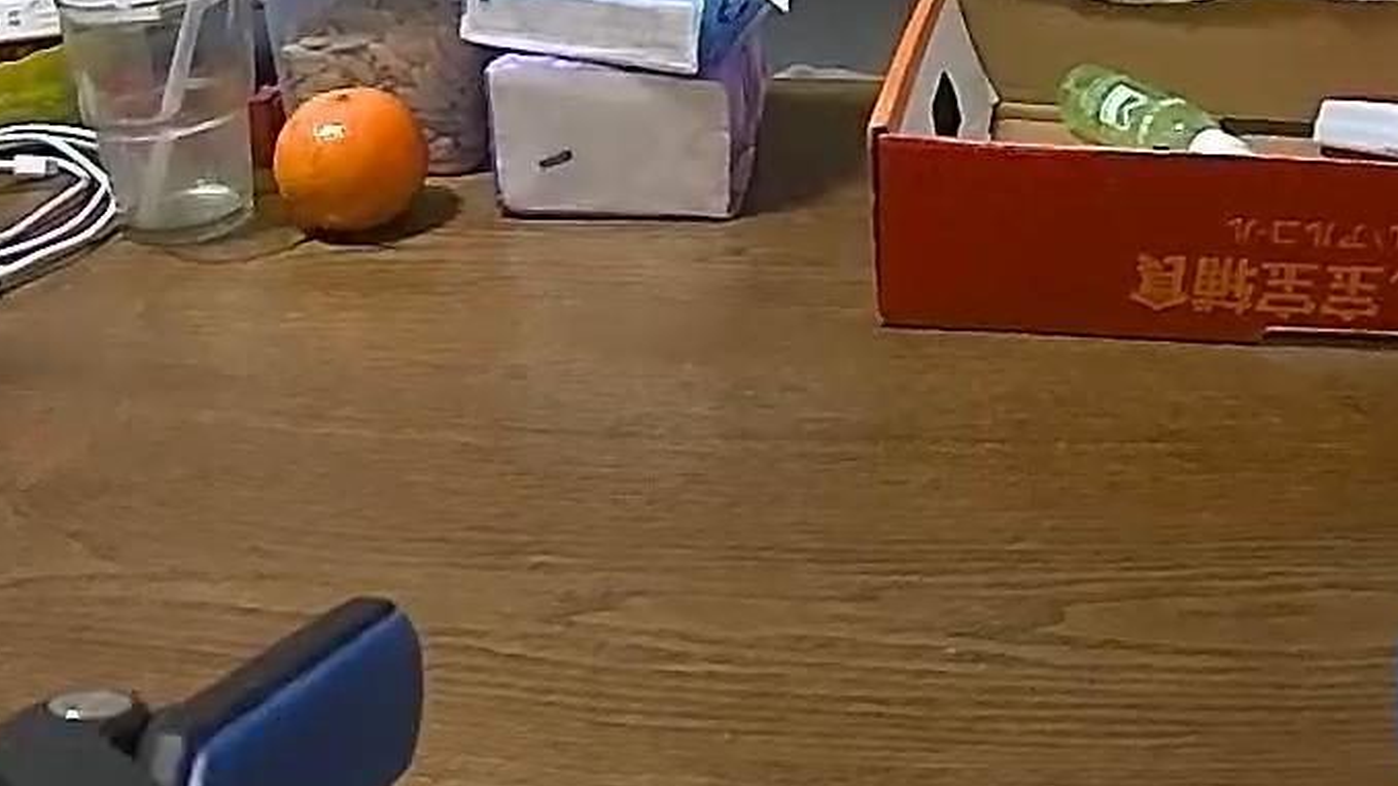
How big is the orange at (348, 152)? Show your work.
Actual span ≈ 5.7 cm
Opposite edges: (348, 89), (348, 233)
Span in the image = 233 - 89 = 144 px
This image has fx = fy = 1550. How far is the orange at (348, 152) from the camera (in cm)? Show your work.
Distance from the camera = focal length × actual span / span in the image = 1550 × 5.7 / 144 = 61.4 cm
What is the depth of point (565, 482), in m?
0.434
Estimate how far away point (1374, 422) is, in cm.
46.5
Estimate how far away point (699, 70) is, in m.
0.583
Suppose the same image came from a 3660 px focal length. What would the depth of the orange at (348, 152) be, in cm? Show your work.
Distance from the camera = focal length × actual span / span in the image = 3660 × 5.7 / 144 = 144.9 cm
